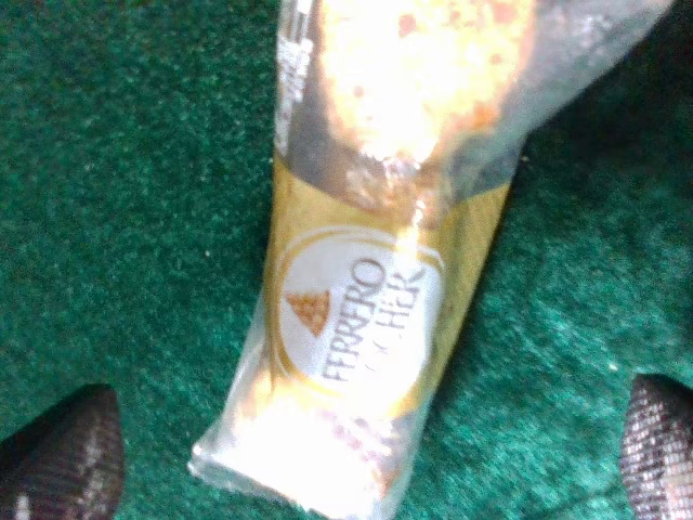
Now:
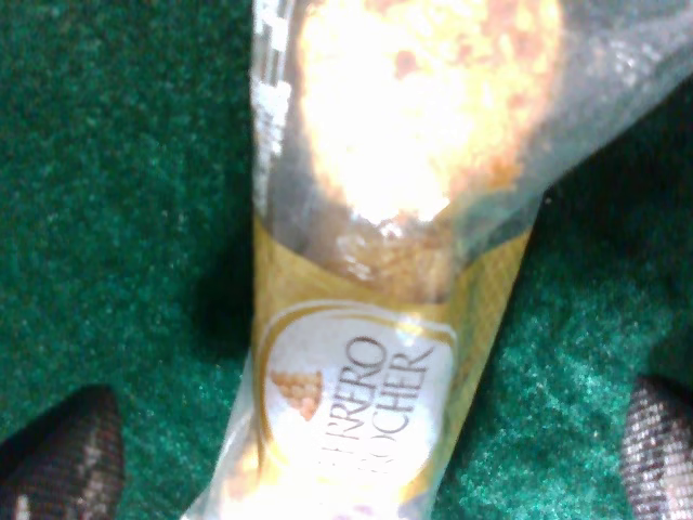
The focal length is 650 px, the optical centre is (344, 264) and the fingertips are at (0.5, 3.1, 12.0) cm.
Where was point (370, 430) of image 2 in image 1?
[369, 345]
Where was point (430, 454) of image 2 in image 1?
[419, 374]
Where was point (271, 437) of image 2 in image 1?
[284, 353]
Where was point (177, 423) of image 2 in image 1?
[190, 363]
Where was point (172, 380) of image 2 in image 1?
[189, 322]
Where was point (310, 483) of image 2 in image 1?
[316, 395]
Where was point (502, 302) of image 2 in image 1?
[484, 246]
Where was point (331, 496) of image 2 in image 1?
[334, 407]
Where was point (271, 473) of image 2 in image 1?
[283, 389]
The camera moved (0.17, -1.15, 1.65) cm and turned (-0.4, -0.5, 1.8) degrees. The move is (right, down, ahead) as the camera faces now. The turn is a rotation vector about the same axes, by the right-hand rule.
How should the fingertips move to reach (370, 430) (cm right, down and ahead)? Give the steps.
Same point in image 1: (369, 345)
Lens distortion: small
Corrected for the turn = (369, 345) rotated by (0.4, 0.5, -1.8) degrees = (377, 340)
Shift in y = 340 − 430 = -90 px
Pixels from centre = 340 − 264 = 76 px
Depth = (focal length × move down − pixels from centre × move ahead) ÷ shift = (650 × (-1.15) − 76 × 1.65) ÷ (-90) = (-747.5 − 125.4) ÷ (-90) = -872.9 ÷ (-90) = 9.7 cm
Right of the camera = (x − centre x) × depth ÷ focal length = (370 − 344) × 9.7 ÷ 650 = 0.4 cm
Down from the camera = (y − centre y) × depth ÷ focal length = (430 − 264) × 9.7 ÷ 650 = 2.5 cm
Offset = (right, down, depth) − fingertips = (0.4, 2.5, 9.7) − (0.5, 3.1, 12.0) = (-0.1, -0.6, -2.3) cm
Between the fingers? maybe
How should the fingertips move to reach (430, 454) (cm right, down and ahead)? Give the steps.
Same point in image 1: (419, 374)
Lens distortion: small
Corrected for the turn = (419, 374) rotated by (0.4, 0.5, -1.8) degrees = (428, 367)
Shift in y = 367 − 454 = -87 px
Pixels from centre = 367 − 264 = 103 px
Depth = (focal length × move down − pixels from centre × move ahead) ÷ shift = (650 × (-1.15) − 103 × 1.65) ÷ (-87) = (-747.5 − 169.95) ÷ (-87) = -917.45 ÷ (-87) = 10.5 cm
Right of the camera = (x − centre x) × depth ÷ focal length = (430 − 344) × 10.5 ÷ 650 = 1.4 cm
Down from the camera = (y − centre y) × depth ÷ focal length = (454 − 264) × 10.5 ÷ 650 = 3.1 cm
Offset = (right, down, depth) − fingertips = (1.4, 3.1, 10.5) − (0.5, 3.1, 12.0) = (0.9, 0.0, -1.5) cm
Between the fingers? yes
